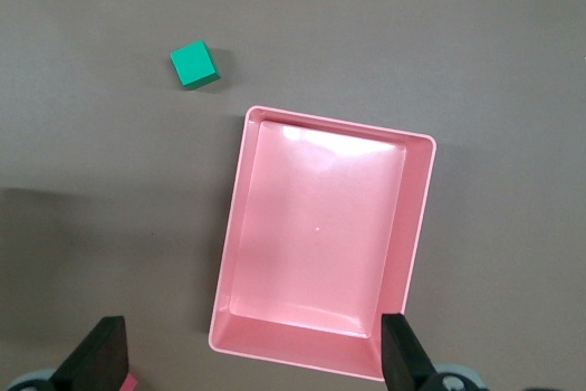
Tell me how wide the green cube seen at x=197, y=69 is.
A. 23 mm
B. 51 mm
B. 51 mm
